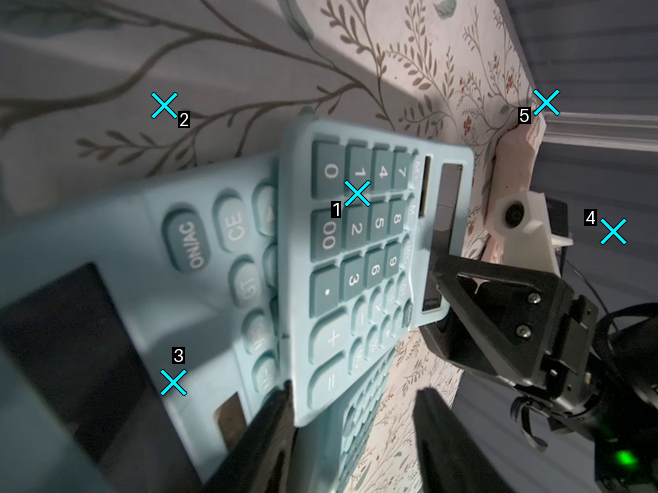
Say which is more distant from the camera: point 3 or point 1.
point 1
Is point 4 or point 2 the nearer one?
point 2
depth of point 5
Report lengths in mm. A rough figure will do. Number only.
433
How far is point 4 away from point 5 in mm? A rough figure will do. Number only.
233
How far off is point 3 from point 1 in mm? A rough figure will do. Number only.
85
